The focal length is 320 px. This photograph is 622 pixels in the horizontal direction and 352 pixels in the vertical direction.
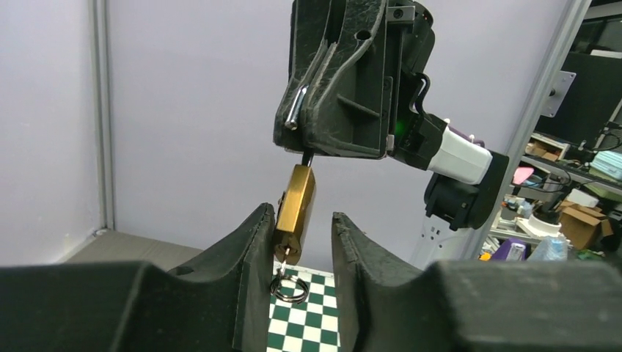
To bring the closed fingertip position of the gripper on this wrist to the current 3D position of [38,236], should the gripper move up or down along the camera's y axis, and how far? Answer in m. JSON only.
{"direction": "down", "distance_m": 0.113}

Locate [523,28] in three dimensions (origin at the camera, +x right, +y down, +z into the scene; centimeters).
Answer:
(46.7, -32.7, 69.0)

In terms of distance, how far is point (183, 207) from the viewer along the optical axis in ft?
2.94

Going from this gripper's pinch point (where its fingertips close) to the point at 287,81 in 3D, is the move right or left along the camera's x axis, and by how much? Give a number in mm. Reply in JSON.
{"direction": "left", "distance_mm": 55}

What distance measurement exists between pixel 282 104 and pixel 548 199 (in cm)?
106.9

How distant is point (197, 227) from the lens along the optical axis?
0.91 meters

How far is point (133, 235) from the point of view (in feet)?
2.93

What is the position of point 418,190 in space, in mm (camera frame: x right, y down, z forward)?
(284, 36, 839)

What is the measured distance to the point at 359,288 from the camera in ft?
0.20

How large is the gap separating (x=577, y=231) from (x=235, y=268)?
13.934 ft

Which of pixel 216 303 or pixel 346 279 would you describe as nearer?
pixel 216 303

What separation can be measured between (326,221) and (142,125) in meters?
0.55

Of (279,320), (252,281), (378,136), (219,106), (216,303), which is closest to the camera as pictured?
(216,303)

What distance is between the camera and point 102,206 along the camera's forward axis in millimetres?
887

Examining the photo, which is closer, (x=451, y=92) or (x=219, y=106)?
(x=451, y=92)

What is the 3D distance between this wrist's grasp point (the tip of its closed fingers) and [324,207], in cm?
72.6

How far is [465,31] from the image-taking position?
2.292ft

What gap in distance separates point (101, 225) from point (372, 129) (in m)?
0.97

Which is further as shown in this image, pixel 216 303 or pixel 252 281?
pixel 252 281

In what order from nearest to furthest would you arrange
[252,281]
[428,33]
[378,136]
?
1. [252,281]
2. [378,136]
3. [428,33]

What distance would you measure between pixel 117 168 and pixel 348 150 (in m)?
0.90

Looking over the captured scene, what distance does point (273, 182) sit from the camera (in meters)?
0.85

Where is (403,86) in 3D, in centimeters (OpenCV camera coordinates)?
(8.8, -8.6, 30.1)

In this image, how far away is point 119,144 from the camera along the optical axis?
84.5cm

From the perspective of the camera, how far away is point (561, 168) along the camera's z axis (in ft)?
2.80

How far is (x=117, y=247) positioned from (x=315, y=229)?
527 millimetres

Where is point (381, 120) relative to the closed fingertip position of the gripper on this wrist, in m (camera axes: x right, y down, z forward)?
(0.045, -0.052, 0.039)
